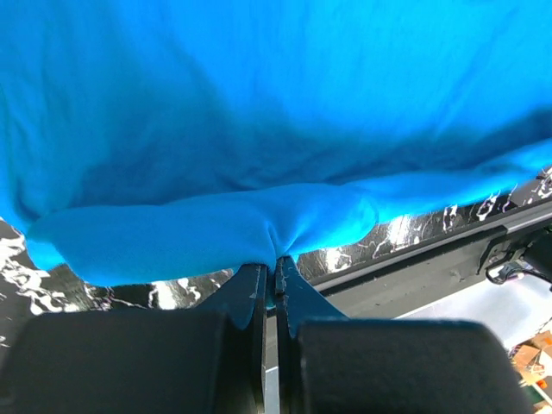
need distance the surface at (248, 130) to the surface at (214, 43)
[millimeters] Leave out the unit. 62
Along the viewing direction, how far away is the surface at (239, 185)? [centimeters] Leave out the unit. 24.9
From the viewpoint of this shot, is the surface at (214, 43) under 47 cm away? yes
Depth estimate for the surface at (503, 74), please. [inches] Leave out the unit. 11.8
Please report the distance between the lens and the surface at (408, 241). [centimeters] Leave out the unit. 40.6
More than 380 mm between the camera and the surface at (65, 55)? no
